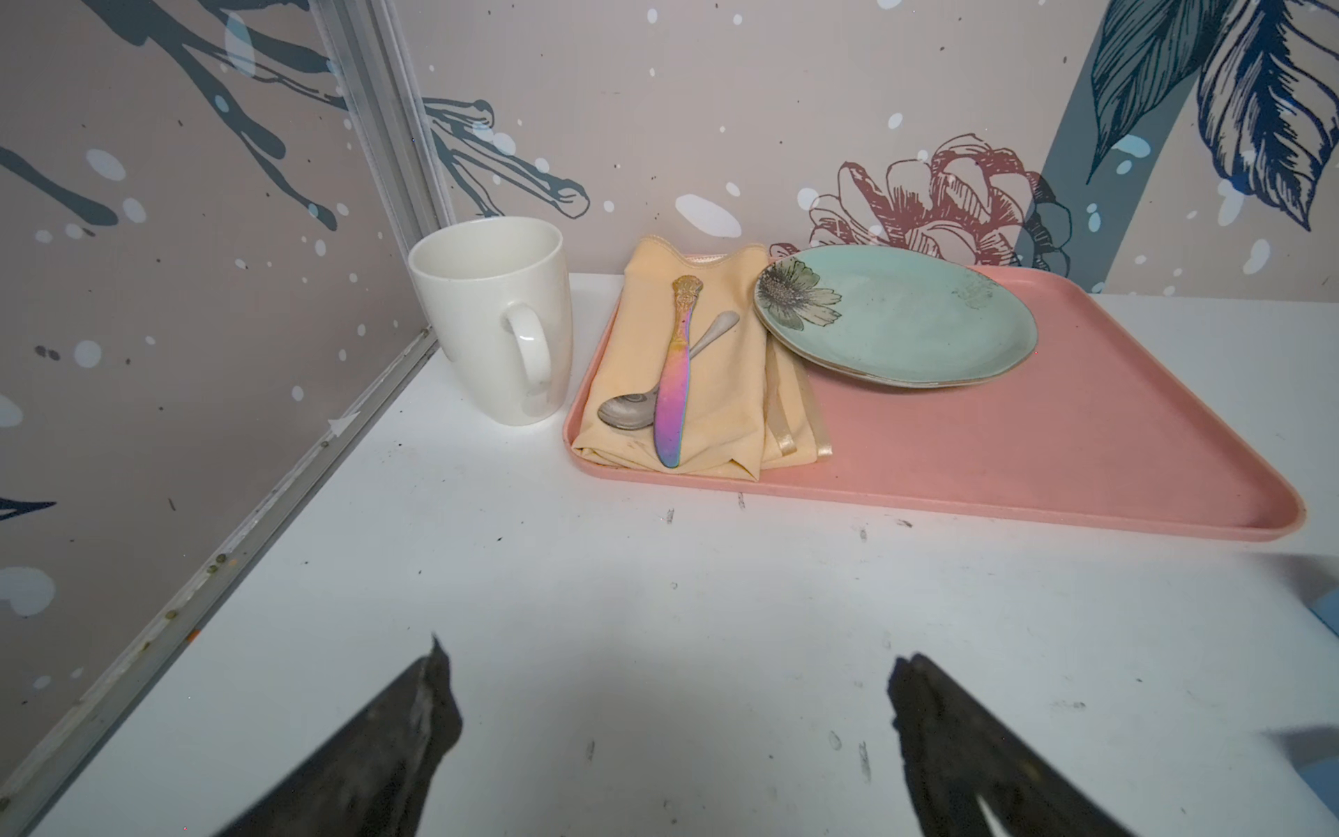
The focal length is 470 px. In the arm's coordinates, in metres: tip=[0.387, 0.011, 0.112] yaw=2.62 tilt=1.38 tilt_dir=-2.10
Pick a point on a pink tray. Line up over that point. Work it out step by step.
Pink tray: pixel (1085, 440)
Spot straight below the gripper: (669, 823)
Gap right in the picture ≈ 0.249 m
Gap up in the picture ≈ 0.164 m
Picture right, in the arm's axes = (cos(yaw), sin(yaw)) = (cos(2.62), sin(2.62)) = (-0.867, 0.498)
Picture up, in the arm's axes = (-sin(yaw), cos(yaw)) = (-0.498, -0.867)
Move = gap right × picture right + gap up × picture up = 0.249 × (-0.867, 0.498) + 0.164 × (-0.498, -0.867) = (-0.298, -0.018) m
Goal = tip + move = (0.387, 0.011) + (-0.298, -0.018) = (0.089, -0.007) m
Distance to move = √((-0.298)² + (-0.018)²) = 0.299 m
Lined up to begin with (within 0.02 m)? 0.299 ≥ 0.02, so no
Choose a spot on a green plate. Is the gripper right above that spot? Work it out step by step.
Green plate: pixel (890, 315)
Spot straight below the gripper: (669, 823)
Gap right in the picture ≈ 0.176 m
Gap up in the picture ≈ 0.289 m
Picture right, in the arm's axes = (cos(yaw), sin(yaw)) = (cos(2.62), sin(2.62)) = (-0.867, 0.498)
Picture up, in the arm's axes = (-sin(yaw), cos(yaw)) = (-0.498, -0.867)
Move = gap right × picture right + gap up × picture up = 0.176 × (-0.867, 0.498) + 0.289 × (-0.498, -0.867) = (-0.297, -0.163) m
Goal = tip + move = (0.387, 0.011) + (-0.297, -0.163) = (0.090, -0.152) m
Distance to move = √((-0.297)² + (-0.163)²) = 0.339 m
Lined up (within 0.02 m)? 0.339 ≥ 0.02, so no
